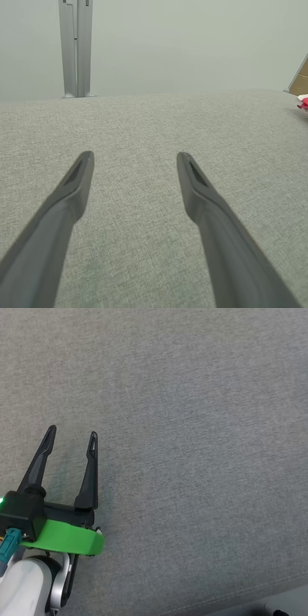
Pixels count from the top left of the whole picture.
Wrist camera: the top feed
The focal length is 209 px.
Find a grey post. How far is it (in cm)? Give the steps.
Position in the image: (76, 47)
Opposite edges: (61, 49), (90, 48)
Apparent span = sqrt((90 - 61)^2 + (49 - 48)^2) = 29 px
Actual span: about 7.5 cm
Depth = focal length * actual span / apparent span = 209 * 7.5 / 29 = 54.1 cm
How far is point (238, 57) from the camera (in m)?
0.77
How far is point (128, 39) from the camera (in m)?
0.58
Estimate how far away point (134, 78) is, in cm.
66.1
